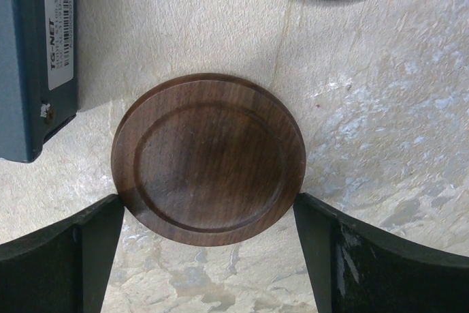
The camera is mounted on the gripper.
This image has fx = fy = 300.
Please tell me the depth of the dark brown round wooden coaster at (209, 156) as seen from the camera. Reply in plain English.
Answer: Along the camera's viewing axis, the dark brown round wooden coaster at (209, 156) is 132 mm out.
